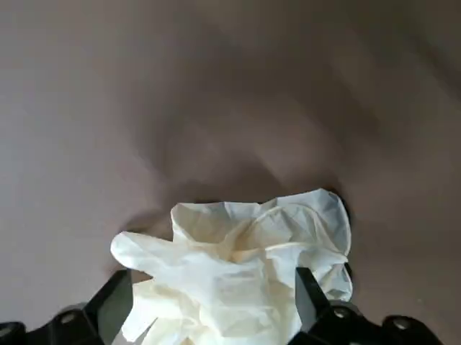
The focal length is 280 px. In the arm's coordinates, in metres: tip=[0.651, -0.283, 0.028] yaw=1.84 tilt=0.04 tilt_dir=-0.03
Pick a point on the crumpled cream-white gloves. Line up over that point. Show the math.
Crumpled cream-white gloves: pixel (238, 273)
Spot straight below the gripper: (216, 271)
Error right in the image ≈ 0.013 m
Error up in the image ≈ 0.001 m
Image right, in the arm's axes = (cos(yaw), sin(yaw)) = (cos(1.84), sin(1.84)) = (-0.266, 0.964)
Image up, in the arm's axes = (-sin(yaw), cos(yaw)) = (-0.964, -0.266)
Move = error right · image right + error up · image up = 0.013 · (-0.266, 0.964) + 0.001 · (-0.964, -0.266) = (-0.004, 0.012) m
New position = tip + move = (0.651, -0.283) + (-0.004, 0.012) = (0.647, -0.271) m
Length of the move = √((-0.004)² + 0.012²) = 0.013 m
Lined up to begin with (within 0.02 m)? 0.013 < 0.02, so yes
